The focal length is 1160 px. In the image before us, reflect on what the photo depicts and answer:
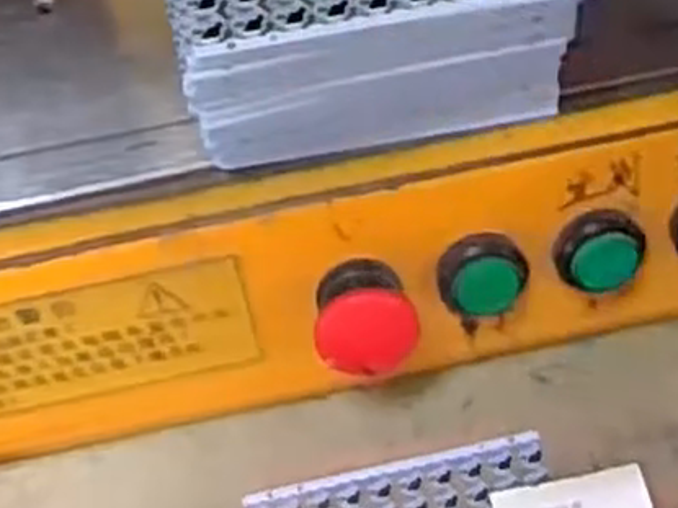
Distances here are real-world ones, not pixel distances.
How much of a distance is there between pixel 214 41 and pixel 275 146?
0.070 metres

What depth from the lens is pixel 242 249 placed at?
39.6 cm

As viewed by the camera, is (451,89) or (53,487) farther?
(53,487)

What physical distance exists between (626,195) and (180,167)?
0.504 feet

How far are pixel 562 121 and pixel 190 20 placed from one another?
0.446 feet

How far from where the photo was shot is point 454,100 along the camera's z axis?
15.21 inches

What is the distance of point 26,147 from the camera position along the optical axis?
405 mm

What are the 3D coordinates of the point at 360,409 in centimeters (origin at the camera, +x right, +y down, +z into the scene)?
(0.8, 6.0, 44.7)

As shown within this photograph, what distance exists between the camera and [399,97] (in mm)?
380

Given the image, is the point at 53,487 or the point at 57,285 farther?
the point at 53,487

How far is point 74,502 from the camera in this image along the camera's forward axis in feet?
1.445

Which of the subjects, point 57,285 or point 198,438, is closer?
point 57,285

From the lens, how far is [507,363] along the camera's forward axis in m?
0.449

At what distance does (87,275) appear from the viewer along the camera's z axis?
39.4cm

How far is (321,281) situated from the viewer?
0.405 meters

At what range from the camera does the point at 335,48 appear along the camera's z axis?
329 mm

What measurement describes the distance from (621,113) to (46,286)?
202 millimetres

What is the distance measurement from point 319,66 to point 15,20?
0.442ft

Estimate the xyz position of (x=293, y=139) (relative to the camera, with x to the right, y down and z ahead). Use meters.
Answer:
(-0.015, -0.038, 0.384)

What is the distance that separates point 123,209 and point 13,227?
3.6cm

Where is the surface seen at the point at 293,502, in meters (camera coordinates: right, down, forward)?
(-0.017, 0.093, 0.435)
